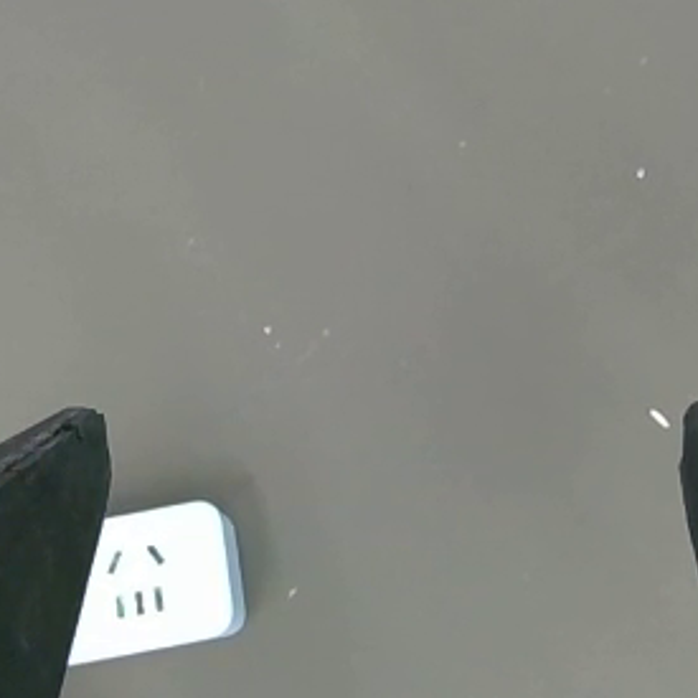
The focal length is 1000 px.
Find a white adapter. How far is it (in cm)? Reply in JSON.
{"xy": [163, 582], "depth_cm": 31.8}
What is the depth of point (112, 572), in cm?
32.0
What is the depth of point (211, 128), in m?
0.378
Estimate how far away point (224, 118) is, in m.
0.379
